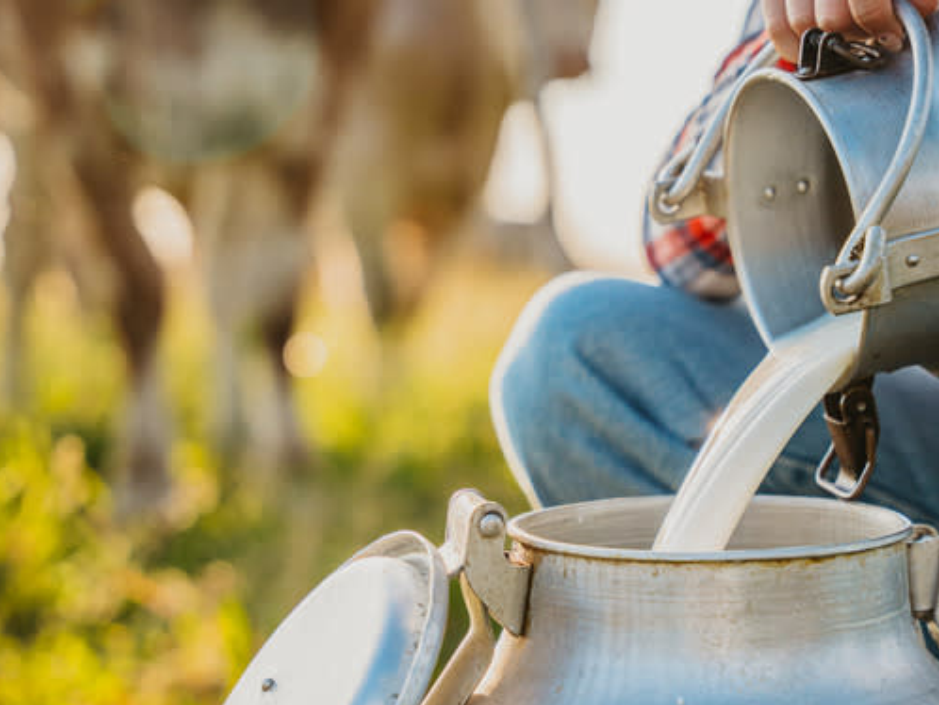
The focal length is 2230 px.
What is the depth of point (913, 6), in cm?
91.9
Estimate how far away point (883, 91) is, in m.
0.92
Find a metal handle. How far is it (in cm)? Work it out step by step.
Pixel: (698, 159)
Edge pixels: (662, 223), (770, 42)
Apparent size = sqrt((770 - 662)^2 + (223 - 42)^2) = 211 px
Real size: about 9.5 cm
Distance = focal length * real size / apparent size = 2230 * 9.5 / 211 = 100.4 cm
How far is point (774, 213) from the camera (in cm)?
101.6
